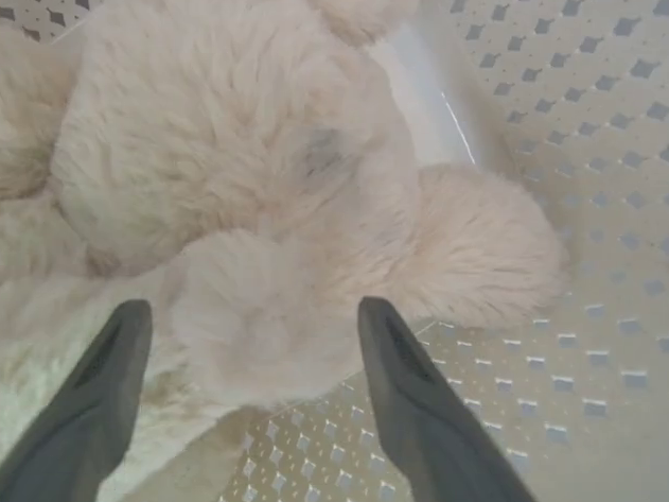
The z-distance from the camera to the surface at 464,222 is 16.4 cm.
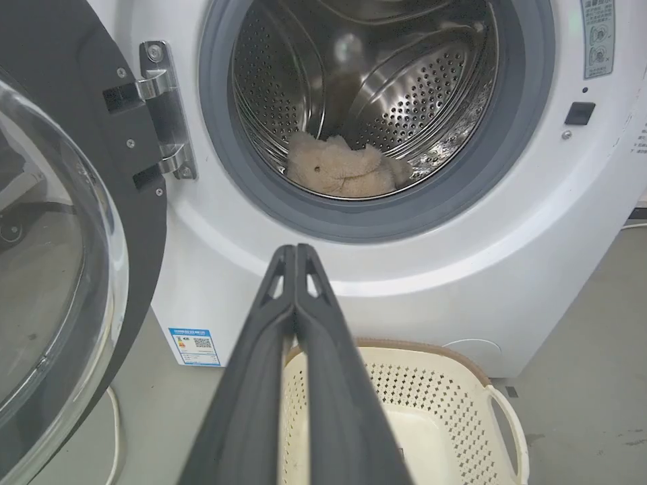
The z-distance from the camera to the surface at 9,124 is 16.2 cm.
